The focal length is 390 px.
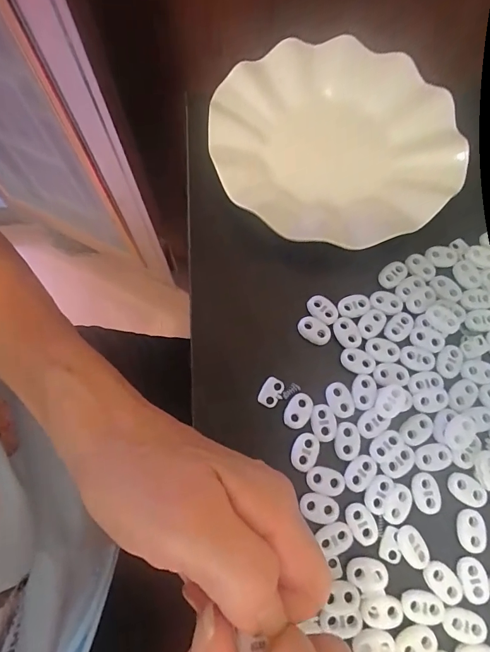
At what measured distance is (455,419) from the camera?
0.779 feet

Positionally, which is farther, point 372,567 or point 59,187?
point 59,187

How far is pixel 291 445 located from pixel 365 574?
79 mm

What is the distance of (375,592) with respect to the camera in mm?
212

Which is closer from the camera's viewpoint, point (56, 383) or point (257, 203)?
point (56, 383)

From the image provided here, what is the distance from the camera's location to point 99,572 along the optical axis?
30.8 centimetres

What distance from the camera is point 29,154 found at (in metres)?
0.728

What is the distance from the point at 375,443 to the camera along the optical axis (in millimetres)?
238

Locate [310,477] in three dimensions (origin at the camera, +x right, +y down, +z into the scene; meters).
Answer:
(0.039, 0.091, 0.232)

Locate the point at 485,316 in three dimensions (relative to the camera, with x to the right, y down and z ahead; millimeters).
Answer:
(165, -6, 266)

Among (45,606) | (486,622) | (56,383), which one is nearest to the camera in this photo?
(56,383)

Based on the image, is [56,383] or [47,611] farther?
[47,611]

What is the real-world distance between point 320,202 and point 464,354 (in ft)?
0.490

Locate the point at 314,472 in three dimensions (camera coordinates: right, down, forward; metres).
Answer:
(0.042, 0.088, 0.232)

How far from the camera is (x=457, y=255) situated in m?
0.281

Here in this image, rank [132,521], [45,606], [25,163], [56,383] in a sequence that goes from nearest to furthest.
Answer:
[132,521] → [56,383] → [45,606] → [25,163]

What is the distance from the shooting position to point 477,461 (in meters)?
0.233

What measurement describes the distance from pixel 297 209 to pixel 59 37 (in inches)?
13.94

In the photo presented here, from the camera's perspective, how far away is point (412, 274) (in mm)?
274

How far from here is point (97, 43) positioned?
0.629m

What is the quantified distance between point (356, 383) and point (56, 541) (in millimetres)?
230

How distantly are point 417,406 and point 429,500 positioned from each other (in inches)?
2.17

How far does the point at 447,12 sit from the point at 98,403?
48.0cm
